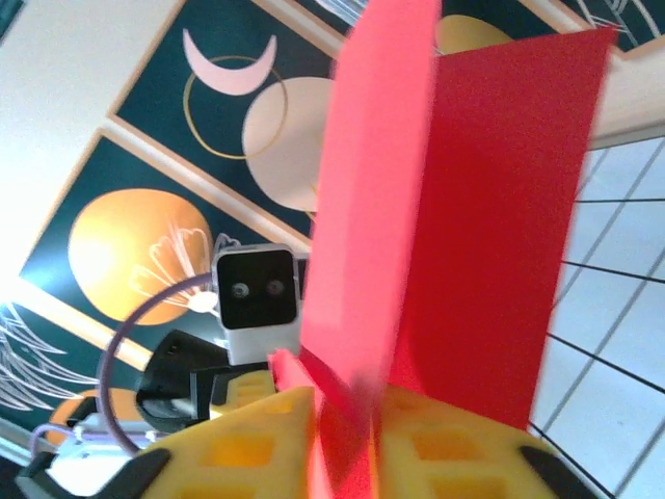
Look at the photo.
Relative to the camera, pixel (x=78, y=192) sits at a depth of 74 cm.
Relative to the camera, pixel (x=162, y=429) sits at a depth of 29 cm.
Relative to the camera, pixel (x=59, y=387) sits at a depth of 78 cm.
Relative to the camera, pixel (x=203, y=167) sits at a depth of 75 cm.
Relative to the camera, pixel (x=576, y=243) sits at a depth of 57 cm.
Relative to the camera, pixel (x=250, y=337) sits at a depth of 22 cm.
